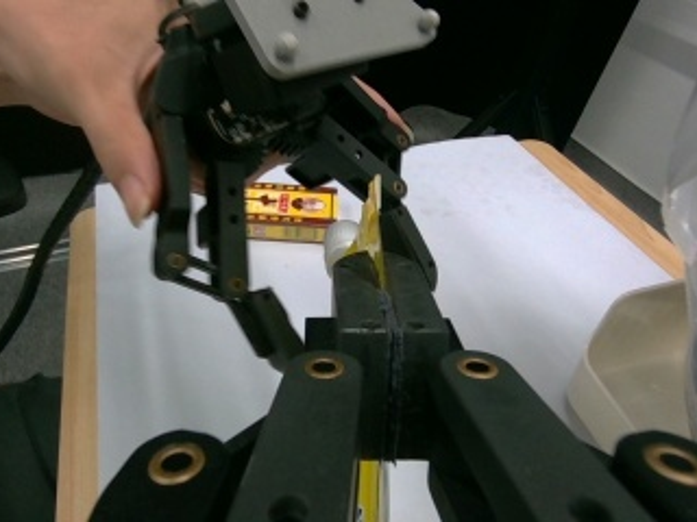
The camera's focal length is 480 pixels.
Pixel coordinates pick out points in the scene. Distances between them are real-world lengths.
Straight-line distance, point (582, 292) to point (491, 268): 8 centimetres.
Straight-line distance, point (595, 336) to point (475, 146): 34 centimetres.
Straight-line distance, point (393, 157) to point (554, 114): 153 centimetres.
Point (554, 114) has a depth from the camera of 153 centimetres.
